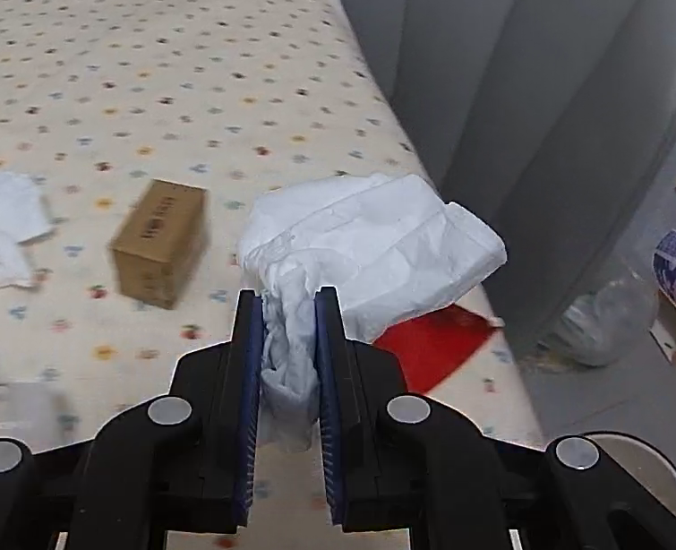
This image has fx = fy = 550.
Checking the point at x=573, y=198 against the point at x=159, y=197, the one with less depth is the point at x=159, y=197.
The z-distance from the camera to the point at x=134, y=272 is 8.4 inches.
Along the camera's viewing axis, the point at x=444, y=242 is 5.2 inches out.
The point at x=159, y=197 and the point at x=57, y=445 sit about 4.4 inches from each other.
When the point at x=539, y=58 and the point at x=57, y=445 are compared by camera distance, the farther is the point at x=539, y=58.
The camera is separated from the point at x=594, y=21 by 18.3 inches.
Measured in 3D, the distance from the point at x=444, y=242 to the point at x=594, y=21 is 18.5 inches.
